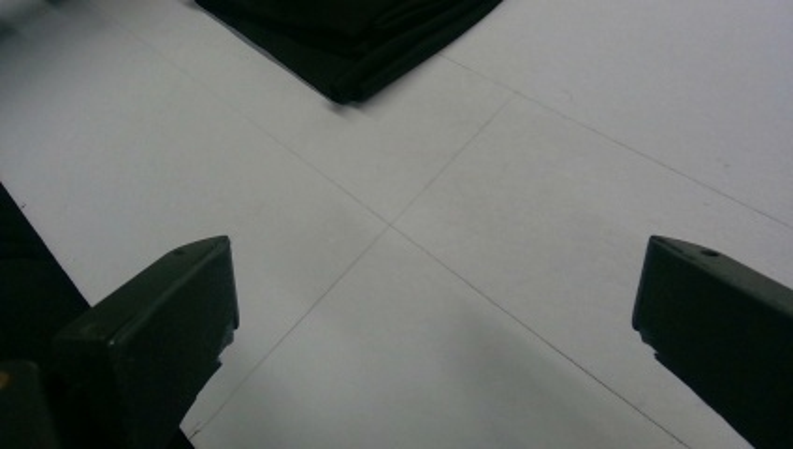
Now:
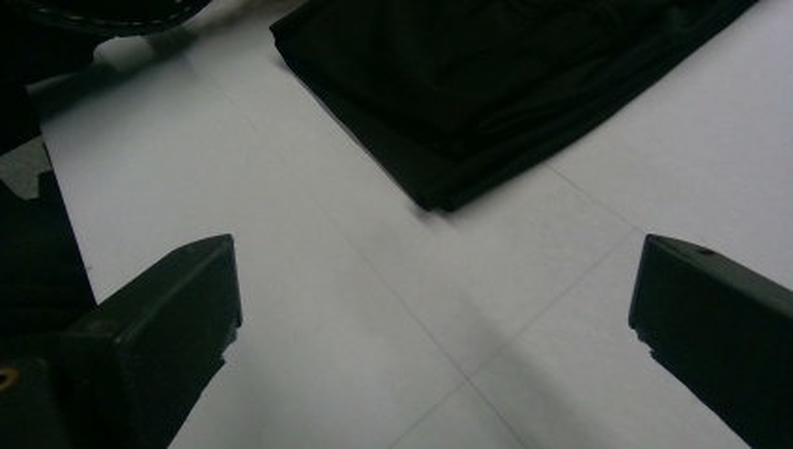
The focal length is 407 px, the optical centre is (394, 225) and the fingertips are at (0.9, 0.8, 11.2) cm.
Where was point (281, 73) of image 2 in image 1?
[192, 12]
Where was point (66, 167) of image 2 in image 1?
out of view
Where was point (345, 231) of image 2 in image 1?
[271, 133]
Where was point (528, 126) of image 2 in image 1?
[418, 20]
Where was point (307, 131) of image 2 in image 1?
[225, 58]
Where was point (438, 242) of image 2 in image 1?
[355, 127]
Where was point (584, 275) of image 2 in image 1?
[477, 133]
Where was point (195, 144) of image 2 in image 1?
[115, 85]
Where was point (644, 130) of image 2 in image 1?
[518, 17]
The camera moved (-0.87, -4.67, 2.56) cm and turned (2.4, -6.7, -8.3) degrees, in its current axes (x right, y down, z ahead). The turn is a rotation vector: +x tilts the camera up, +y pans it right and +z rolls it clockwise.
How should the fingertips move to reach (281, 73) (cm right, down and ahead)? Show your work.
In image 1: (192, 12)
Lens distortion: small
With the camera's turn undone = (192, 12) rotated by (-2.4, 6.7, 8.3) degrees = (281, 20)
Parallax in y = 20 − 73 = -53 px
Pixels from centre = 20 − 225 = -205 px
Depth = (focal length × move down − pixels from centre × move ahead) ÷ parallax = (407 × (-4.67) − (-205) × 2.56) ÷ (-53) = (-1900.69 − (-524.8)) ÷ (-53) = -1375.89 ÷ (-53) = 26.0 cm
Right of the camera = (x − centre x) × depth ÷ focal length = (281 − 394) × 26.0 ÷ 407 = -7.2 cm
Down from the camera = (y − centre y) × depth ÷ focal length = (73 − 225) × 26.0 ÷ 407 = -9.7 cm
From the fingertips = (right, down, depth) − fingertips = (-7.2, -9.7, 26.0) − (0.9, 0.8, 11.2) = (-8.1, -10.5, 14.8) cm
Between the fingers? no
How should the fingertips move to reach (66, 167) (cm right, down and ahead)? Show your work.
In image 1: out of view, so can't triangulate
Estimated depth ≈ 24.0 cm
Right of the camera ≈ -19.6 cm
Down from the camera ≈ -3.5 cm
From the fingertips = (right, down, depth) − fingertips = (-19.6, -3.5, 24.0) − (0.9, 0.8, 11.2) = (-20.5, -4.3, 12.8) cm
Between the fingers? no
